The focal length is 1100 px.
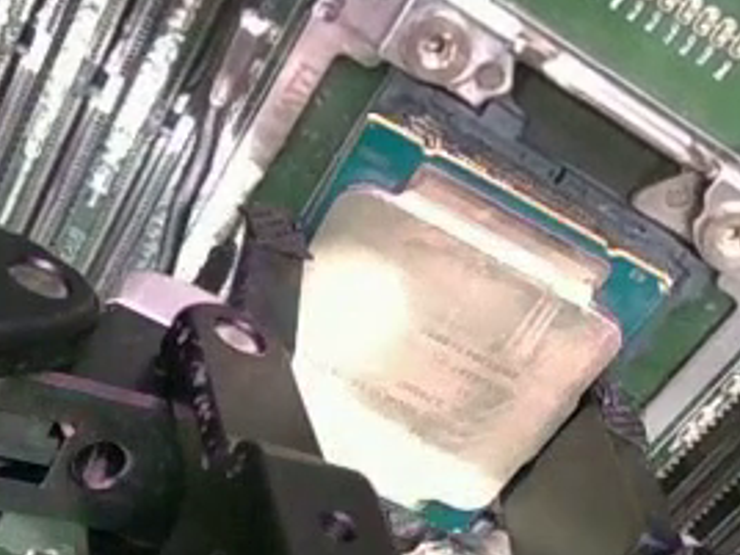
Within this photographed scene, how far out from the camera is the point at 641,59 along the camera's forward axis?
14.2cm

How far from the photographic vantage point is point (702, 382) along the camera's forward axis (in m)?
0.161

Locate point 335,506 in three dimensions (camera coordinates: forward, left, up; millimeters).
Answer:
(86, 3, -18)

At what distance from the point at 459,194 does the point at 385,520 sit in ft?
0.195

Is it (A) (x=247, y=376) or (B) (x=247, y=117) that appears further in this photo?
(B) (x=247, y=117)

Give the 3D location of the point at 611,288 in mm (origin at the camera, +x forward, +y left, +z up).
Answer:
(145, -32, -2)

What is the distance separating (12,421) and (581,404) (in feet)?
0.266

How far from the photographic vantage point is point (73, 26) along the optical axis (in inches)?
5.64

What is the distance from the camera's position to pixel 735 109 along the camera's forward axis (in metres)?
0.144

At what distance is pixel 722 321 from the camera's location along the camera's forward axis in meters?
0.156

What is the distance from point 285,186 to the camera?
0.151 metres

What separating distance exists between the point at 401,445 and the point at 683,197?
5.0cm

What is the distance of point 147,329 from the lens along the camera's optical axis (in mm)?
116

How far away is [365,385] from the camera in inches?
5.79

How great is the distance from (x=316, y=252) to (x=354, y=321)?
0.036 feet

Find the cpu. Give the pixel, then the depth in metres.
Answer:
[448, 338], 0.143 metres

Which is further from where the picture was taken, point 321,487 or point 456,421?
point 456,421
